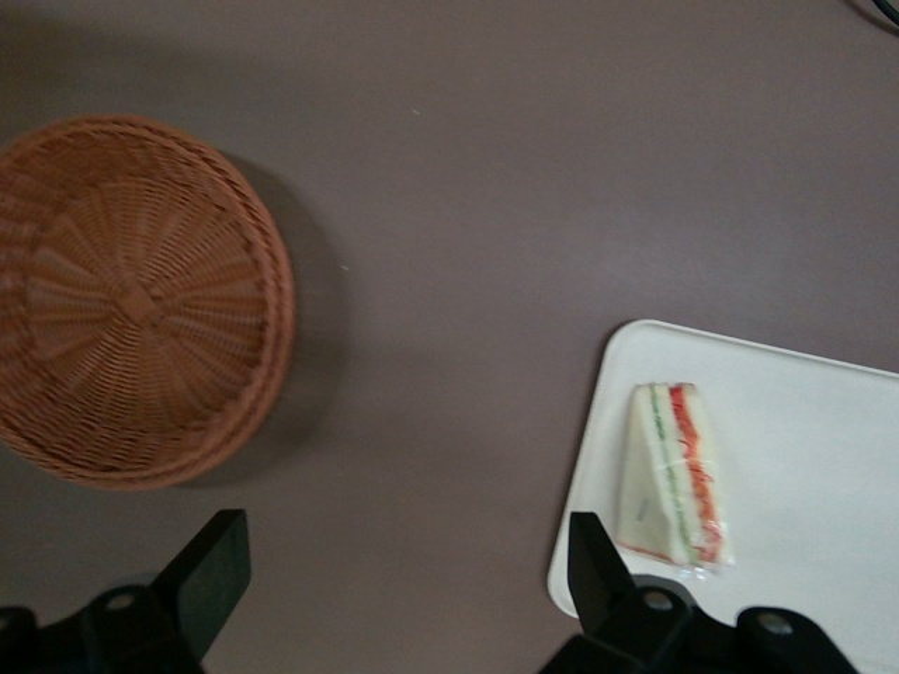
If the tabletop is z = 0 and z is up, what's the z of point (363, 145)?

About 0.0 in

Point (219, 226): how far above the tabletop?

About 0.6 in

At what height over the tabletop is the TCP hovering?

About 11.8 in

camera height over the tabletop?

About 18.0 in

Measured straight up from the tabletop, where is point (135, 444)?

About 1.0 in

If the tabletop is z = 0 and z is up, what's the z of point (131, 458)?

About 1.4 in

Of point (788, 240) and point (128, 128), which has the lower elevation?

Point (788, 240)

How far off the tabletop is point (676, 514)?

About 3.3 in

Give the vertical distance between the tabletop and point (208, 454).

About 2.2 in

